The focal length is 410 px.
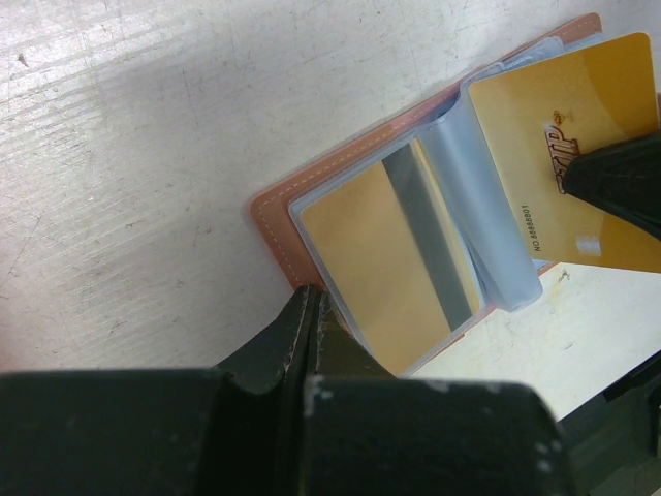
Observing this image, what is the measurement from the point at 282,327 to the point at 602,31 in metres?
0.182

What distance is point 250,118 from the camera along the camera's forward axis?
128 millimetres

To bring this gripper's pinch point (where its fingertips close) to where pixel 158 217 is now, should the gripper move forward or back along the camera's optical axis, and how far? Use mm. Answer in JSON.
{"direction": "back", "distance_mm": 22}

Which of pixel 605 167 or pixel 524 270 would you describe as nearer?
pixel 605 167

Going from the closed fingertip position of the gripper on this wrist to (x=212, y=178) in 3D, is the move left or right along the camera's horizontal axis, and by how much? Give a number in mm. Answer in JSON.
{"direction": "left", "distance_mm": 32}

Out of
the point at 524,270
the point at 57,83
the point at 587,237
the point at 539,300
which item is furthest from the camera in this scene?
the point at 539,300

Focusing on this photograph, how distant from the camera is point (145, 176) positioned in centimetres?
12.2

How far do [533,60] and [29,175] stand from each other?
173 millimetres

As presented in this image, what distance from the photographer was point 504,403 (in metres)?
0.032

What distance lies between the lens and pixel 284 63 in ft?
0.416

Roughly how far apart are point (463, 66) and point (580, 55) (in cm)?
4.1

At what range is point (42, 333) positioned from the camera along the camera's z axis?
125mm

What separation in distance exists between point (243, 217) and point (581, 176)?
0.376ft

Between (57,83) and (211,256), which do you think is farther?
(211,256)

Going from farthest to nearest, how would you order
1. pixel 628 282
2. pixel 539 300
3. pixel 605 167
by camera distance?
pixel 628 282
pixel 539 300
pixel 605 167

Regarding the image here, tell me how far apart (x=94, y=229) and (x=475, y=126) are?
136mm

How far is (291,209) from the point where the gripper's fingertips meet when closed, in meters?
0.034

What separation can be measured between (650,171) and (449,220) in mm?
65

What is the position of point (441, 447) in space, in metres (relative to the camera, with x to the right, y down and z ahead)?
(0.008, 0.014, 0.030)

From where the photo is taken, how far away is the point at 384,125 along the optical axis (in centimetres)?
14.4

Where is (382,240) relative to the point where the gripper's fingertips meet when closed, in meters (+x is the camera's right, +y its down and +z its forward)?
(0.025, -0.022, 0.003)

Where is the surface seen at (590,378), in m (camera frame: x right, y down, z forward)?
(0.164, 0.079, 0.251)

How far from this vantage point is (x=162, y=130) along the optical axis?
0.393 feet

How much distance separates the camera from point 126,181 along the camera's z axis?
120mm

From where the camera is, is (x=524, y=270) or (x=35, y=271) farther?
(x=524, y=270)

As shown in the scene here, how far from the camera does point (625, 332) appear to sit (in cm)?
25.0

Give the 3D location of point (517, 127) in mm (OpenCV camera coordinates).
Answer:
(68, -45, 145)
